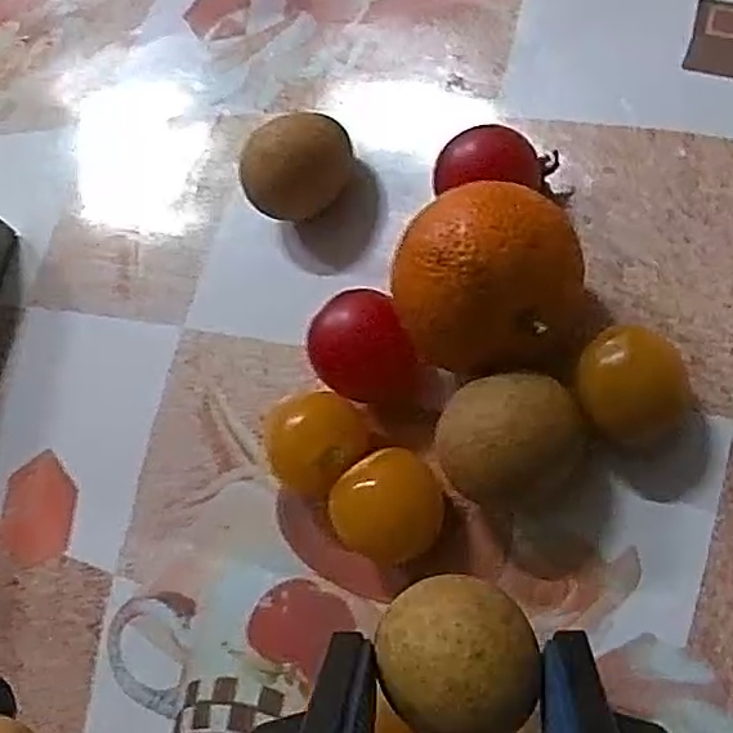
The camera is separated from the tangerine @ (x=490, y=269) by 5in.
